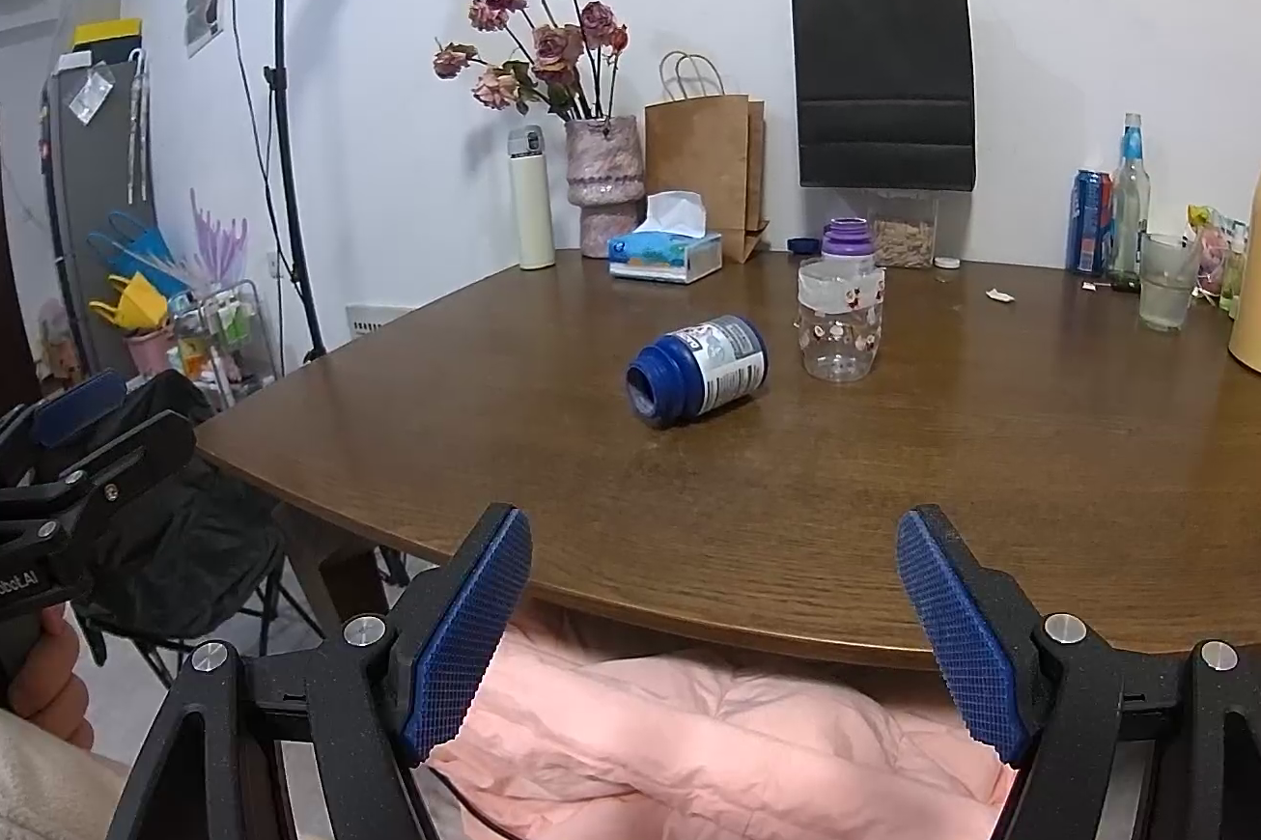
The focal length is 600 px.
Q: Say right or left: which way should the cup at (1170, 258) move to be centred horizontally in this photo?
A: Left.
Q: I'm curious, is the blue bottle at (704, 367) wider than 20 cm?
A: Nope.
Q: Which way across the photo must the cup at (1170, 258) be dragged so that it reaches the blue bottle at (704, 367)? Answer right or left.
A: Left.
